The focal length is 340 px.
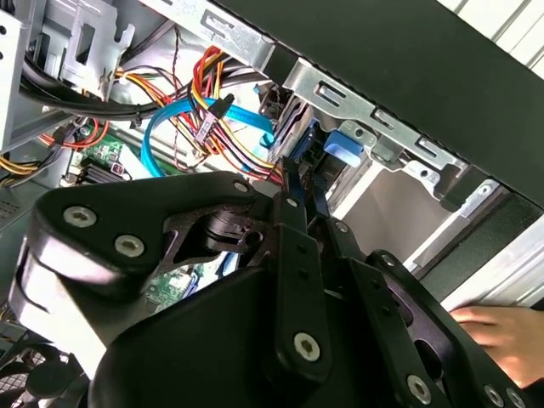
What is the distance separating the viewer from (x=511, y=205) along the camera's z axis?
0.142 meters

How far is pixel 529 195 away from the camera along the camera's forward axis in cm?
13.9

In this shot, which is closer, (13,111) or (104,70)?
(13,111)

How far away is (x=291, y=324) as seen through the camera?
0.220 ft

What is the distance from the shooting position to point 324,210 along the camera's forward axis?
0.135 meters

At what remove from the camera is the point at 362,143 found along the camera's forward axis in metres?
0.147

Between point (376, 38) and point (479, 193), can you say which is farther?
point (479, 193)

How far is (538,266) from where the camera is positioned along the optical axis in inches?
14.26

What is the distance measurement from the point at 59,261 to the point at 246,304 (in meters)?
0.039

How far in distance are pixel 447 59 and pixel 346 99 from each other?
0.120ft

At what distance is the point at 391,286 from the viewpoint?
0.111 m

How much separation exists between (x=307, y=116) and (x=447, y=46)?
0.071m

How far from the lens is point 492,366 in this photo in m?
0.086

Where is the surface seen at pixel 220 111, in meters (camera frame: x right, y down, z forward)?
(-0.022, -0.040, 0.149)

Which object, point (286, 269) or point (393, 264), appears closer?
point (286, 269)

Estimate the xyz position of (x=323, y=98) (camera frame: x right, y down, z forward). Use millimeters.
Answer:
(20, -40, 130)

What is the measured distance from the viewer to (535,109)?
122 millimetres

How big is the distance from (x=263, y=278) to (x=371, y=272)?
0.111 feet

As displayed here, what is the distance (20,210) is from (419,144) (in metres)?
0.340

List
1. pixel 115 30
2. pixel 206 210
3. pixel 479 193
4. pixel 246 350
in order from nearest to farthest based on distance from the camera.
pixel 246 350
pixel 206 210
pixel 479 193
pixel 115 30

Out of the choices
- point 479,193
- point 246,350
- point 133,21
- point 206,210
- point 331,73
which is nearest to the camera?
point 246,350

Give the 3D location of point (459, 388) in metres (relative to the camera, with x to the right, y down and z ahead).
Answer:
(0.045, 0.045, 0.080)
